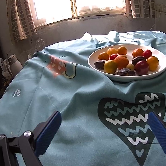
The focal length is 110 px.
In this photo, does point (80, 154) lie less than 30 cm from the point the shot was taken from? yes
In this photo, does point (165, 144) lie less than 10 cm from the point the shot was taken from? yes
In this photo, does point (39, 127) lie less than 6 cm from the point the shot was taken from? no
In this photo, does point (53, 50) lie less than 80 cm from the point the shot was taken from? yes
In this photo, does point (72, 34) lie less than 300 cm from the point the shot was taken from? yes
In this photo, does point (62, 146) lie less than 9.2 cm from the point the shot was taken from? no
